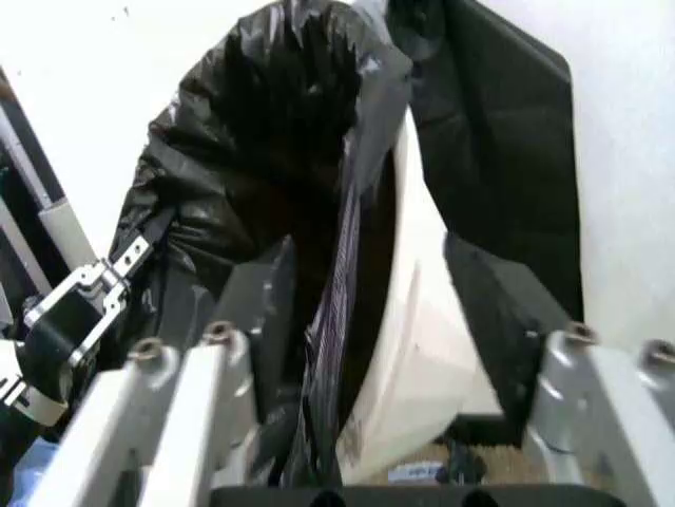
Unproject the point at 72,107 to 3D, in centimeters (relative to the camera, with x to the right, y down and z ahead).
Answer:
(-48.0, -20.5, 62.1)

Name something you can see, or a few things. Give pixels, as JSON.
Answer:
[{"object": "trash bin", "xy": [423, 339]}]

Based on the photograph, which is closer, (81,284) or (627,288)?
(81,284)

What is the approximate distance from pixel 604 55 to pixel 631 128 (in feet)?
0.229

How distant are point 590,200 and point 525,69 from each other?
16.4 cm

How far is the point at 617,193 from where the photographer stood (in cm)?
40.3

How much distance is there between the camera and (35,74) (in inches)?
24.32

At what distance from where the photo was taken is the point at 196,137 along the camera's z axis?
0.868 ft

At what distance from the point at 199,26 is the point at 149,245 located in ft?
1.097

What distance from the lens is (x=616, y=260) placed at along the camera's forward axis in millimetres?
430

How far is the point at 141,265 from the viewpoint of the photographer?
269 mm

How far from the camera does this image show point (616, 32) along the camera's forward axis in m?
0.351

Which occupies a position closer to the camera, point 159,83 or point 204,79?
point 204,79

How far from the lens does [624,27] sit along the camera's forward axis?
1.140 ft

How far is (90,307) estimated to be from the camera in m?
0.238

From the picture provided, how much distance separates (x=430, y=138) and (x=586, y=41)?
0.175 m

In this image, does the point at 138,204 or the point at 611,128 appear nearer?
the point at 138,204

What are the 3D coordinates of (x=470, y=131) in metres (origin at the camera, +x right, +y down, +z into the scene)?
(0.166, -0.113, 0.411)
